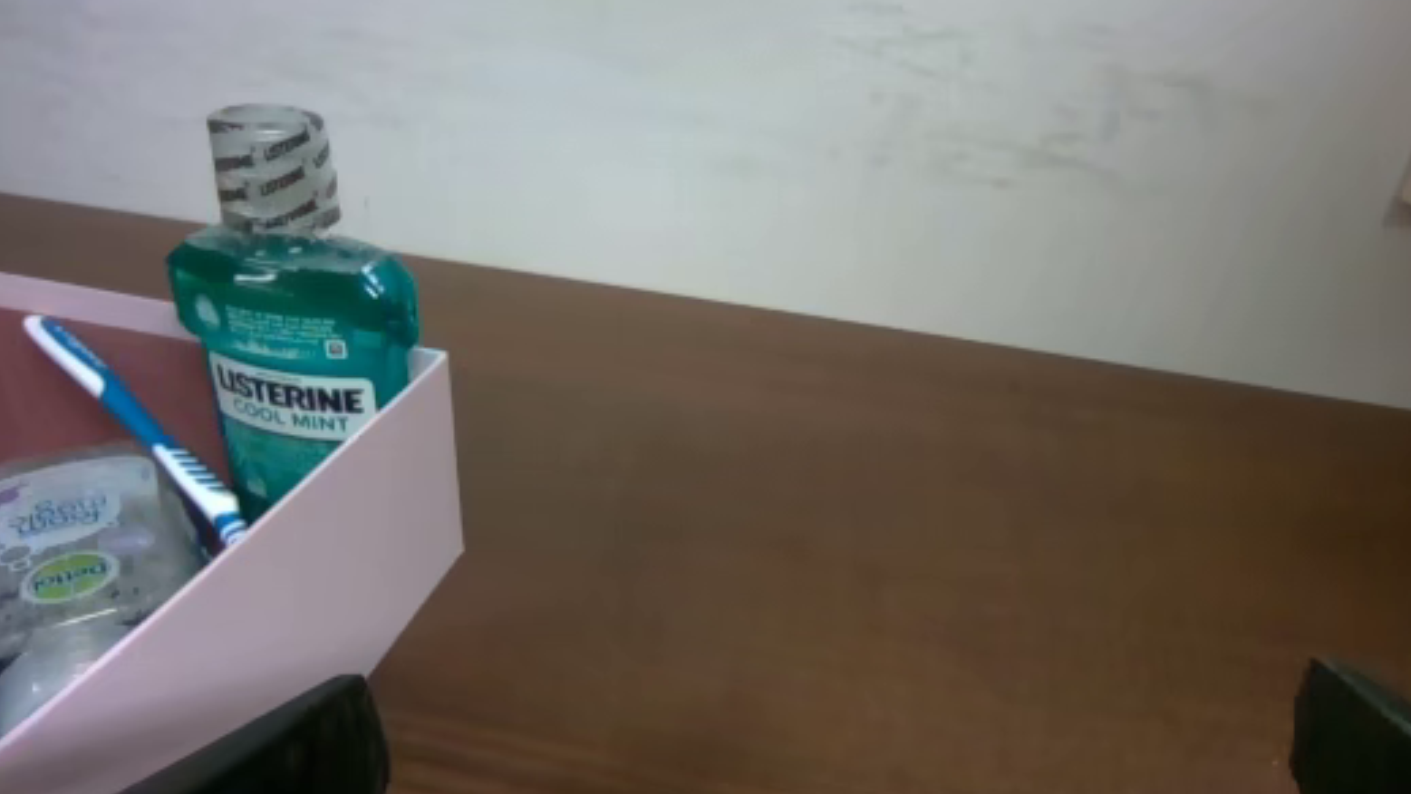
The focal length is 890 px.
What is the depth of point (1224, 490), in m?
0.49
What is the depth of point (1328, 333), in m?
0.60
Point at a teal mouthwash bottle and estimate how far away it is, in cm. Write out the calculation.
Pixel: (292, 295)
Edges: (192, 329), (399, 263)
Span in pixels = √((399 - 192)² + (329 - 263)²) = 217 px
Actual span ≈ 7.0 cm
Depth = focal length × actual span / span in pixels = 890 × 7.0 / 217 = 28.7 cm
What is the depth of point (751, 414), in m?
0.50
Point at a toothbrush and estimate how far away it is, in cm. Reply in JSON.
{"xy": [191, 474], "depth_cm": 31.9}
